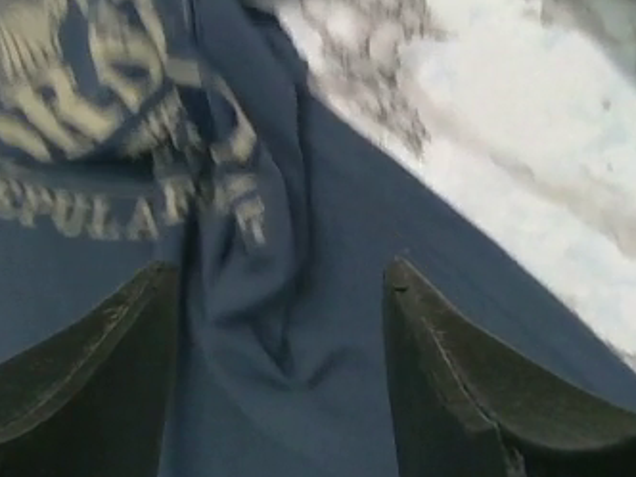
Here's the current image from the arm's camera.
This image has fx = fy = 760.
Operator: If one sentence says the garment seen at column 62, row 117 is not left of centre and another says the garment seen at column 62, row 117 is not right of centre, which sentence is correct, the first or the second?
A. the second
B. the first
Robot: A.
Operator: If one arm comes in from the left edge of the photo and another from the right, which arm is nearer to the garment seen at column 62, row 117, right or left?
A. left
B. right
Robot: A.
